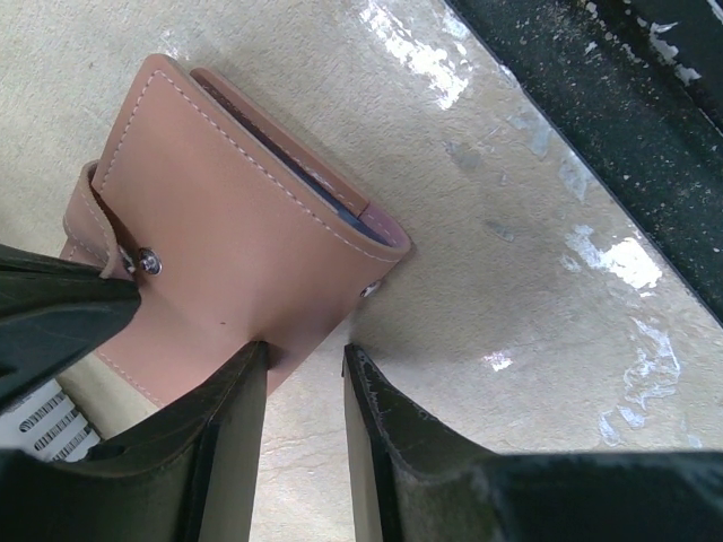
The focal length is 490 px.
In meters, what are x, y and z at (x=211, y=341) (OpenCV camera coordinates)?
(-0.045, 0.021, 0.142)

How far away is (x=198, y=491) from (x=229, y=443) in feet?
0.070

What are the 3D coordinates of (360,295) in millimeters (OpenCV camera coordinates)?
(0, 6, 125)

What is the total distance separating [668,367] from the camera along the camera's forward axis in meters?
0.126

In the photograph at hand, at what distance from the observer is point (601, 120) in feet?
0.402

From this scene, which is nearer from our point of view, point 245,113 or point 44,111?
point 245,113

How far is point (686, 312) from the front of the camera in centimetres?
12.0

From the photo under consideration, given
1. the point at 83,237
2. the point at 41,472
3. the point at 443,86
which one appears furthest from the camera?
the point at 83,237

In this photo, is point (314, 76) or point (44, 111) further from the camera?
point (44, 111)

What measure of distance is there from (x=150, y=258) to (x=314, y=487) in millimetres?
109

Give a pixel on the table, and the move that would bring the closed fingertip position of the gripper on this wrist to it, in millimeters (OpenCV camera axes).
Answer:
[543,317], offset (65, -13, -17)

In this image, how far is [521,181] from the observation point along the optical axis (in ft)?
0.384

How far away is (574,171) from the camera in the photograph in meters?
0.113

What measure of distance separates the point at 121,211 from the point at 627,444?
0.507 feet

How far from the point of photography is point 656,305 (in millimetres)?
121

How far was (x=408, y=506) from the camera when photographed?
0.046 m

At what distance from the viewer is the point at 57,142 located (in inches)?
5.91

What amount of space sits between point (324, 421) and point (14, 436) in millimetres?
120
